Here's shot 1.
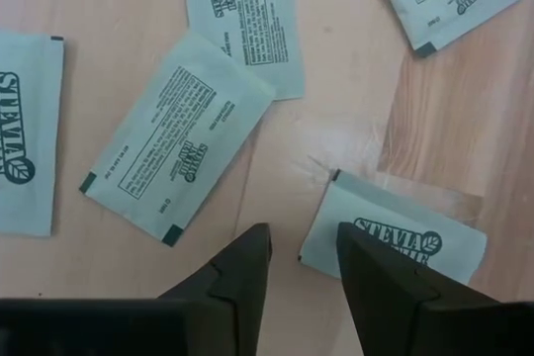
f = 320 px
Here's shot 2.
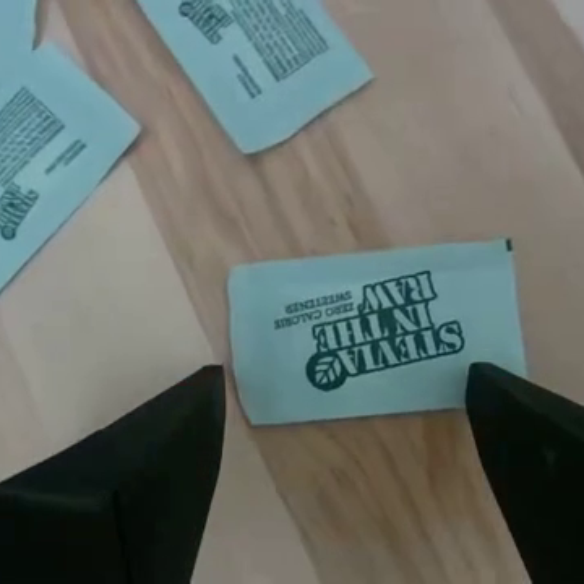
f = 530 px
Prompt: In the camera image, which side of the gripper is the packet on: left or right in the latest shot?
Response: Left

